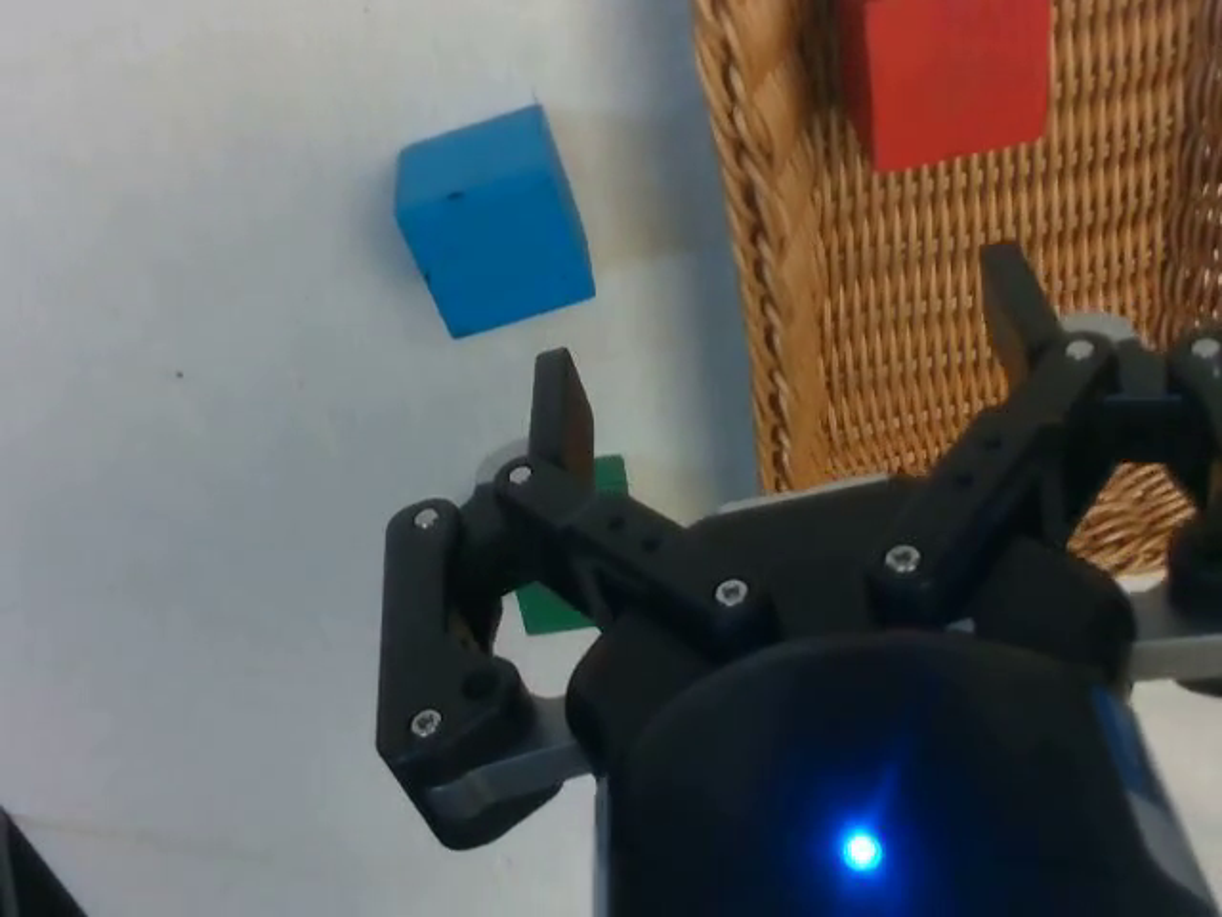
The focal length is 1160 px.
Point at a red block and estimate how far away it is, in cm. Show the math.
Location: (948, 77)
Opposite edges: (844, 85), (1049, 85)
Span in pixels = 1049 - 844 = 205 px
Real span ~ 5.8 cm
Distance from the camera = focal length * real span / span in pixels = 1160 * 5.8 / 205 = 32.8 cm
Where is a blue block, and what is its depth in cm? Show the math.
Location: (485, 209)
Opposite edges: (460, 130), (520, 318)
Span in pixels = sqrt((520 - 460)**2 + (318 - 130)**2) = 197 px
Real span ~ 6.4 cm
Distance from the camera = focal length * real span / span in pixels = 1160 * 6.4 / 197 = 37.7 cm
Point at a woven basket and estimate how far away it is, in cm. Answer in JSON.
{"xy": [871, 362], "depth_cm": 44.6}
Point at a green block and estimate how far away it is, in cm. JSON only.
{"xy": [545, 612], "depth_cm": 46.2}
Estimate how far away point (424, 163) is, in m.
0.373
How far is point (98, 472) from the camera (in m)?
0.462
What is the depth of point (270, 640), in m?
0.529
